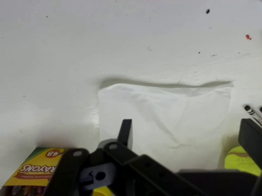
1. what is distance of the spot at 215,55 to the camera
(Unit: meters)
0.274
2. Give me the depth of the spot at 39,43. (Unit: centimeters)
29.7
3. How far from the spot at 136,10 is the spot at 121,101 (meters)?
0.132
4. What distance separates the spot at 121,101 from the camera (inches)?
12.4
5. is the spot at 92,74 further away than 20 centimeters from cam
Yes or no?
yes
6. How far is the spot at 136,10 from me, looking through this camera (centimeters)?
26.5
